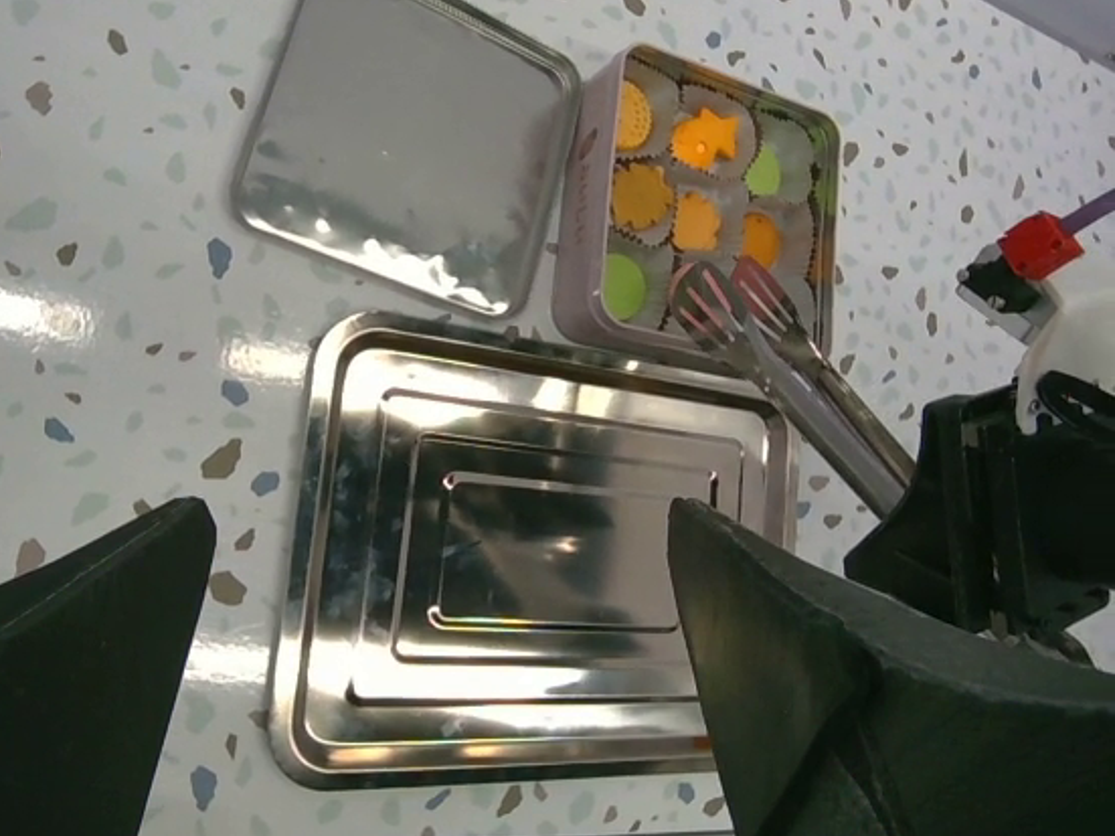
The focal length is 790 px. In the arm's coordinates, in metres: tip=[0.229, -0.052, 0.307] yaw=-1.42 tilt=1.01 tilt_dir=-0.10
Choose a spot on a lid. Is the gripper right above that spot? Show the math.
Lid: pixel (415, 124)
Going straight down, the gripper lands at: (246, 491)
Gap right in the picture ≈ 0.089 m
Gap up in the picture ≈ 0.220 m
Picture right, in the arm's axes = (cos(yaw), sin(yaw)) = (cos(-1.42), sin(-1.42)) = (0.150, -0.989)
Picture up, in the arm's axes = (-sin(yaw), cos(yaw)) = (0.989, 0.150)
Move = gap right × picture right + gap up × picture up = 0.089 × (0.150, -0.989) + 0.220 × (0.989, 0.150) = (0.231, -0.055) m
Target = tip + move = (0.229, -0.052) + (0.231, -0.055) = (0.460, -0.107) m
Length of the move = √(0.231² + (-0.055)²) = 0.237 m
Lined up (within 0.02 m)? 0.237 ≥ 0.02, so no
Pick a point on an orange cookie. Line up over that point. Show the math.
Orange cookie: pixel (636, 112)
Going straight down, the gripper lands at: (246, 491)
Gap right in the picture ≈ 0.236 m
Gap up in the picture ≈ 0.248 m
Picture right, in the arm's axes = (cos(yaw), sin(yaw)) = (cos(-1.42), sin(-1.42)) = (0.150, -0.989)
Picture up, in the arm's axes = (-sin(yaw), cos(yaw)) = (0.989, 0.150)
Move = gap right × picture right + gap up × picture up = 0.236 × (0.150, -0.989) + 0.248 × (0.989, 0.150) = (0.281, -0.196) m
Target = tip + move = (0.229, -0.052) + (0.281, -0.196) = (0.510, -0.248) m
Length of the move = √(0.281² + (-0.196)²) = 0.343 m
Lined up before moving (within 0.02 m)? 0.343 ≥ 0.02, so no
